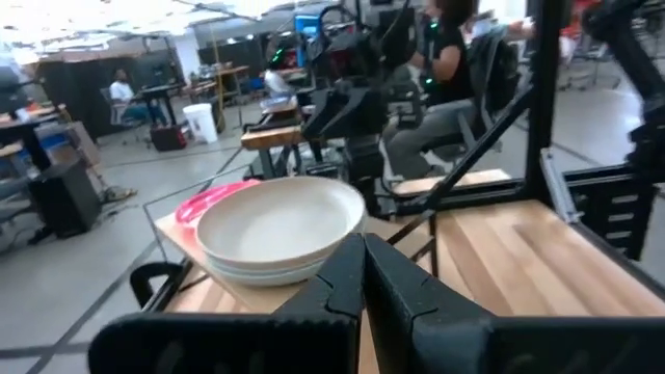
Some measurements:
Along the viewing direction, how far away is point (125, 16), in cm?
about 470.4 cm

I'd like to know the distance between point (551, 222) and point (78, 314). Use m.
about 2.429 m

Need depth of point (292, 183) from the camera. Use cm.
about 48.1 cm

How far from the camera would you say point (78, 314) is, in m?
about 1.958 m

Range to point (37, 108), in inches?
about 138.6 in

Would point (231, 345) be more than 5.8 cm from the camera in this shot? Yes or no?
no

